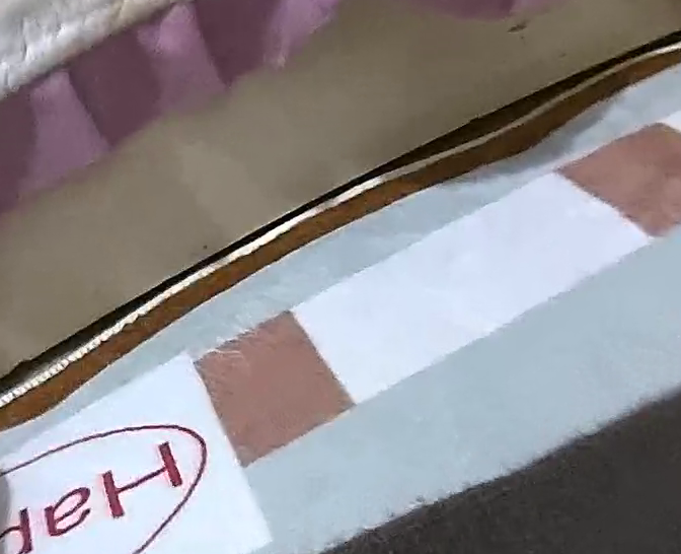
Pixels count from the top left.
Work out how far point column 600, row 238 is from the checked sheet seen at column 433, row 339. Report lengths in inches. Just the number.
3.2

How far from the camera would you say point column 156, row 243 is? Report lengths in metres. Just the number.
0.350

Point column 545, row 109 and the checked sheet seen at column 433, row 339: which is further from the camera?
point column 545, row 109

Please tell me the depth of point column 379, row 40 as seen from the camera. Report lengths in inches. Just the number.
13.8

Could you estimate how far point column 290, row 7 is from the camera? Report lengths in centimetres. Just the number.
31.4

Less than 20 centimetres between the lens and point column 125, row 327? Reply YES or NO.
NO.

